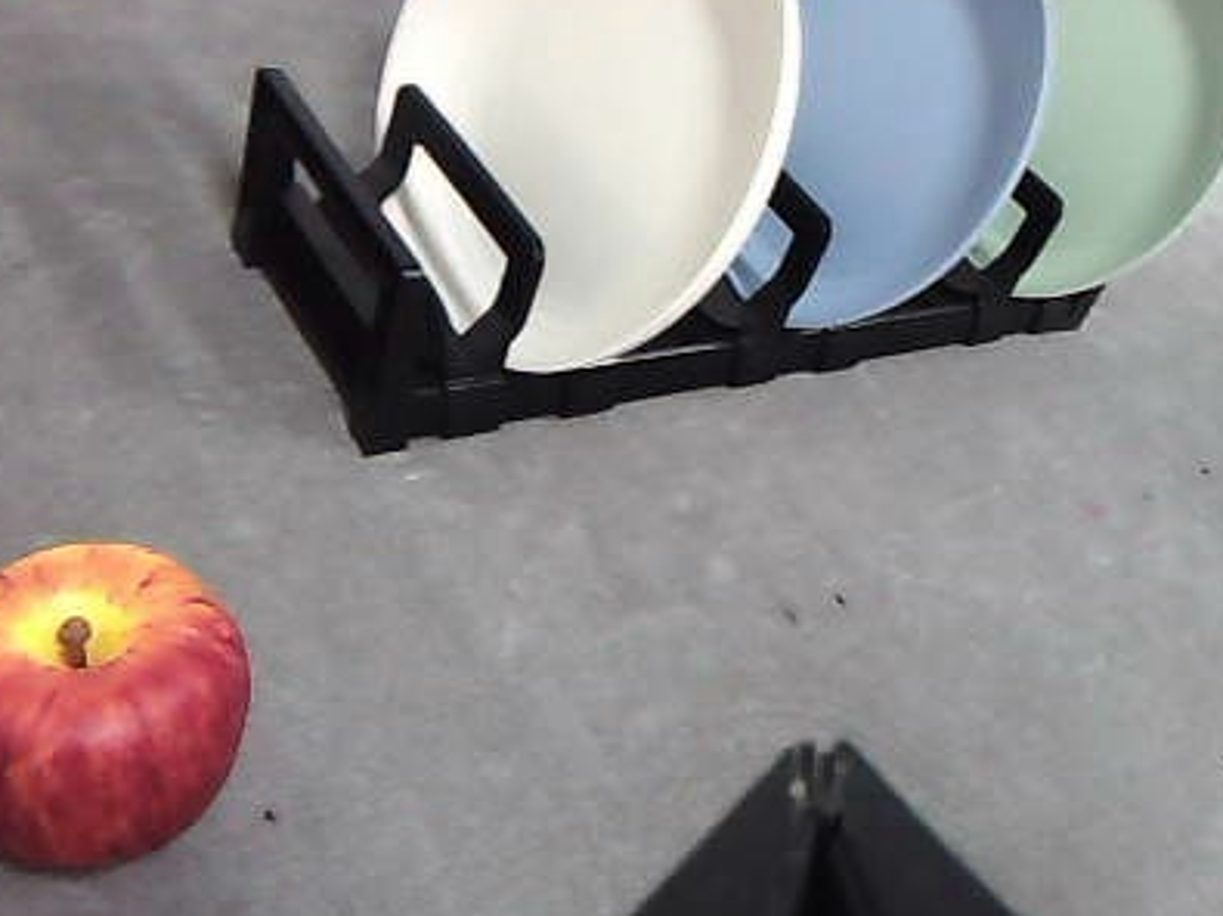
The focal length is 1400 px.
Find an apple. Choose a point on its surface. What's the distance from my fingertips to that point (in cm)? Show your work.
Where the fingertips would meet: pixel (817, 789), depth ≈ 13.3 cm
Apple: pixel (85, 697), depth ≈ 31.5 cm
Ahead = object depth - fingertip depth = 31.5 - 13.3 = 18.2 cm
Right of the fingertips ≈ -16.3 cm
Down from the fingertips ≈ 1.6 cm
Straight-line distance = √(ahead² + right² + down²) = √(18.2² + (-16.3)² + 1.6²) = 24.5 cm
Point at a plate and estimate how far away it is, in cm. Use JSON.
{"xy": [599, 26], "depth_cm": 53.7}
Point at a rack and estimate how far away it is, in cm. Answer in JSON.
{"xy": [413, 379], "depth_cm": 48.0}
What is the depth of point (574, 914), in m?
0.390
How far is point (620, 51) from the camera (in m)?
0.531
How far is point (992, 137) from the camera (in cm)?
56.7
